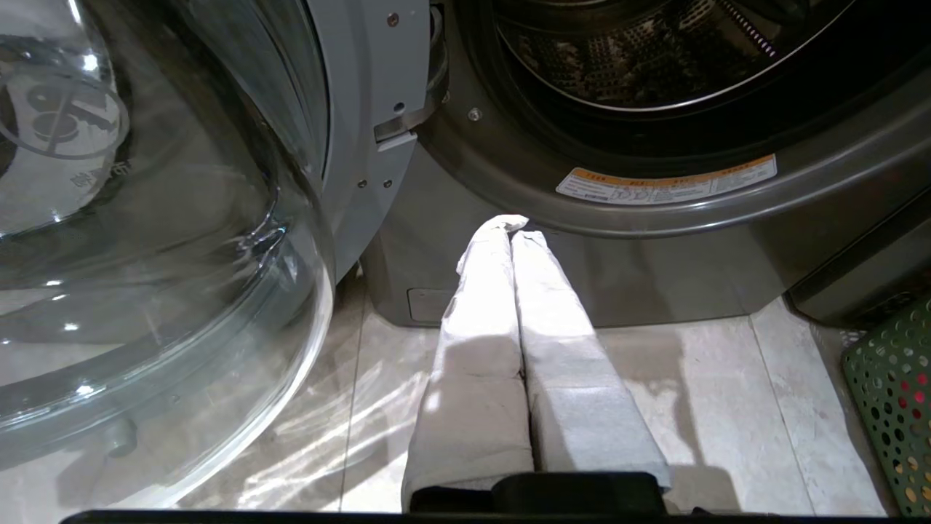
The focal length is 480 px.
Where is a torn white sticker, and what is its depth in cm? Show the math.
Location: (586, 184)
Edge pixels: (556, 190), (774, 175)
Span in the image = sqrt((774 - 556)^2 + (190 - 175)^2) = 219 px
Real span ≈ 24.7 cm
Depth = focal length * real span / span in the image = 480 * 24.7 / 219 = 54.1 cm
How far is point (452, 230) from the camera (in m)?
0.55
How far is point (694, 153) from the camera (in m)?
0.50
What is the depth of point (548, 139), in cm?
46.7
